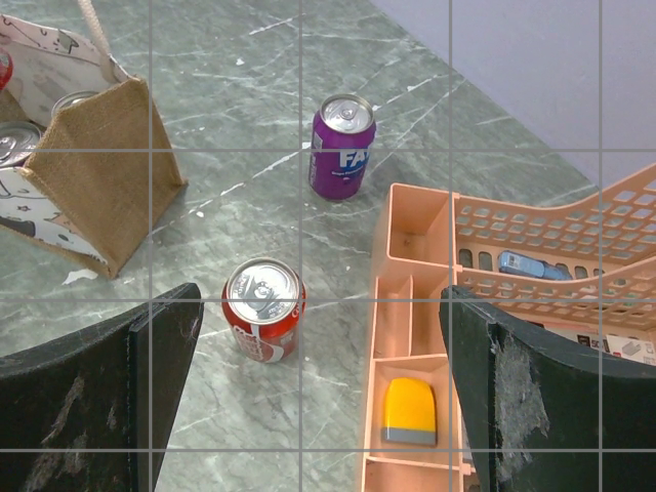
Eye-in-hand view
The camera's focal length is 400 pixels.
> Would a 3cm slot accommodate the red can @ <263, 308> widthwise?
Nope.
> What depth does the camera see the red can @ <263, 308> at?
29.7cm.
